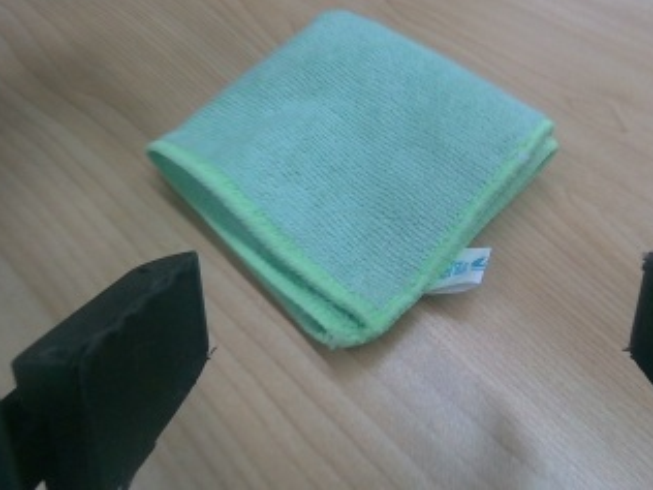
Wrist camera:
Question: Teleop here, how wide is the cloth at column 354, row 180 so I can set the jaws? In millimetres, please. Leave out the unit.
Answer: 115

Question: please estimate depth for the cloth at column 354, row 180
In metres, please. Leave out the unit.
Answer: 0.169

